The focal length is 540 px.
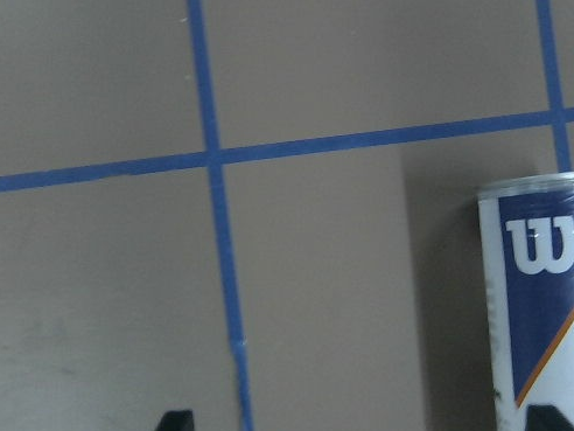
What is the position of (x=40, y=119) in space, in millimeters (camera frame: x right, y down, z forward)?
(-160, -62, 362)

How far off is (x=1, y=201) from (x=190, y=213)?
121 mm

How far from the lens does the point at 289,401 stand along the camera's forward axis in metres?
0.352

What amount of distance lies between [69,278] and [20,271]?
0.031m

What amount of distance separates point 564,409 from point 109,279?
0.926 feet

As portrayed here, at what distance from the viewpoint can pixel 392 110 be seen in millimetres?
362

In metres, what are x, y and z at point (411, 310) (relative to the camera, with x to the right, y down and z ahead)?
(0.083, 0.063, 0.355)

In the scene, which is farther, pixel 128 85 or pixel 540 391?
pixel 128 85

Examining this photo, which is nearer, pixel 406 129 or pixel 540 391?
pixel 540 391

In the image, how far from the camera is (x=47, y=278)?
35.6cm

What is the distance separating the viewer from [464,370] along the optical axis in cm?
35.3

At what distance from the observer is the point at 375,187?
0.360m

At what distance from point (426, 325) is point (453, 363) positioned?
1.23 inches

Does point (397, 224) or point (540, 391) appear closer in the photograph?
point (540, 391)

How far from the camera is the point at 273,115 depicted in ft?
1.190

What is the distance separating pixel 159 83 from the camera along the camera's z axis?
0.364 meters

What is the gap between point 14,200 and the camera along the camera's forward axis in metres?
0.359

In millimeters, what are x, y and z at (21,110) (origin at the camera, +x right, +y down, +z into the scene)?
(-172, -68, 362)

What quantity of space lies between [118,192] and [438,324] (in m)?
0.228

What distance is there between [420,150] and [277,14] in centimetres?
13.2

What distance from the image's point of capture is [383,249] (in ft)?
1.173
